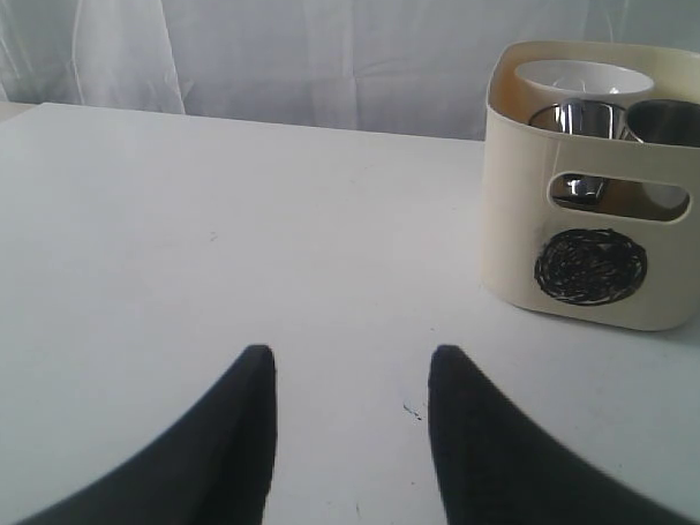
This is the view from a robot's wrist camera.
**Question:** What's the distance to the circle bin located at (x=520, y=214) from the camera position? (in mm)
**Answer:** about 419 millimeters

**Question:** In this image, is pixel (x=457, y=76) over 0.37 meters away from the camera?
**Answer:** yes

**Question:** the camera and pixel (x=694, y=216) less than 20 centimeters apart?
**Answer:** no

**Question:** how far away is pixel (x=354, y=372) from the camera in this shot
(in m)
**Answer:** about 0.396 meters

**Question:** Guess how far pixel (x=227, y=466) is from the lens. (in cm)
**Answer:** about 8.2 centimeters

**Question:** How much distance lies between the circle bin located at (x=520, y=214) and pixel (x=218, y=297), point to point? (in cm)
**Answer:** about 24.8 centimeters

